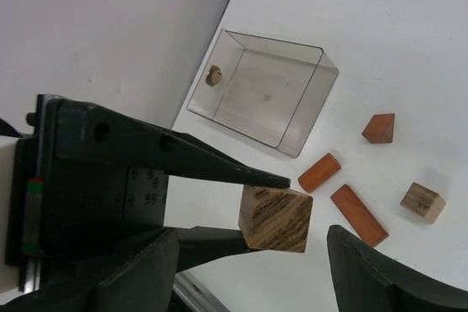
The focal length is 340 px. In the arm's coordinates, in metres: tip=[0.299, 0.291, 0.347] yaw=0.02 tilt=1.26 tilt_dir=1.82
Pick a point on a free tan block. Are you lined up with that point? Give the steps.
Free tan block: pixel (274, 214)
Spot straight below the gripper: (279, 239)
Offset right in the image: about 0.000 m
Offset up in the image: about 0.011 m
Image right, in the arm's axes = (cos(yaw), sin(yaw)) = (cos(0.02), sin(0.02)) = (1.000, 0.020)
Image up, in the arm's axes = (-sin(yaw), cos(yaw)) = (-0.020, 1.000)
Move = offset right * image right + offset up * image up = 0.000 * (1.000, 0.020) + 0.011 * (-0.020, 1.000) = (0.000, 0.011) m
Target = tip + move = (0.299, 0.291) + (0.000, 0.011) = (0.299, 0.302) m
Distance to move = sqrt(0.000^2 + 0.011^2) = 0.011 m
Lined up (within 0.02 m)? 0.011 < 0.02, so yes
